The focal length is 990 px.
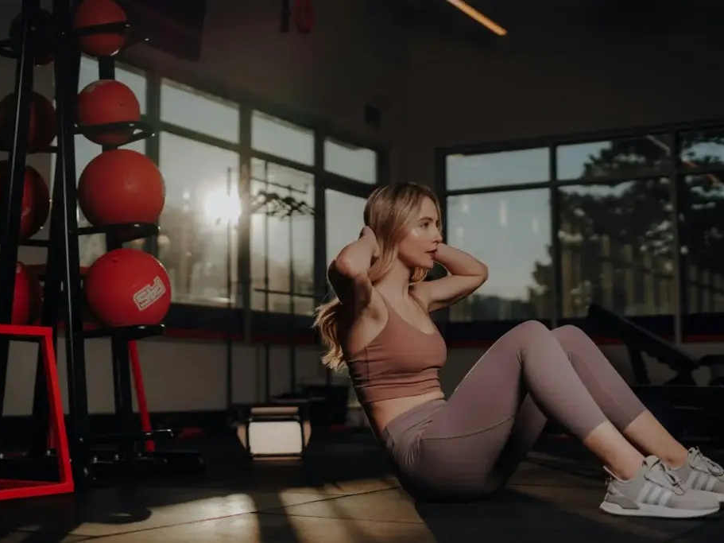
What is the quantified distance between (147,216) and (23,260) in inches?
95.5

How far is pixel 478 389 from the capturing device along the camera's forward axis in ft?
7.40

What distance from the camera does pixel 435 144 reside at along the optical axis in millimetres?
9881

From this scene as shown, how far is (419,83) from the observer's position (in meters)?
10.0

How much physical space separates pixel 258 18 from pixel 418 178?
265 centimetres

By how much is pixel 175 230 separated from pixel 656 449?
5084 millimetres

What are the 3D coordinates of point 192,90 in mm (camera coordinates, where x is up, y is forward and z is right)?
(1352, 7382, -1263)

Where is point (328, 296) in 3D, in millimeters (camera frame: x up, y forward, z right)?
(-70, 2816, -95)

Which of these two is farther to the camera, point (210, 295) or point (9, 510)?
point (210, 295)

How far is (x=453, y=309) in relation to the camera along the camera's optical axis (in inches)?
382

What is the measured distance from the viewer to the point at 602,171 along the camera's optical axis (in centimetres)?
911

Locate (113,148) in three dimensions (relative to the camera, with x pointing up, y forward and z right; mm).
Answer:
(500, 4019, -1009)

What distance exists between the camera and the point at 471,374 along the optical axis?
231 centimetres

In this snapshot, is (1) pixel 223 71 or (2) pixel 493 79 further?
(2) pixel 493 79

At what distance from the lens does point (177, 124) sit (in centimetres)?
712

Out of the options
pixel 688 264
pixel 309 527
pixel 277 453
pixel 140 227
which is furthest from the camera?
pixel 688 264

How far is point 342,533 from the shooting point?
7.67ft

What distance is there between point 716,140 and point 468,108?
7.79ft

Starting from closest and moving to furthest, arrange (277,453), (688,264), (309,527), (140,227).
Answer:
(309,527) < (140,227) < (277,453) < (688,264)

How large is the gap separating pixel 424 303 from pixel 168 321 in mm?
4602

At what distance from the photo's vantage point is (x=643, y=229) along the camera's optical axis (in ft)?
29.1

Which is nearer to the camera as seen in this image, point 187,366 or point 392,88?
point 187,366

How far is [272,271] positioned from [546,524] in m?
5.86
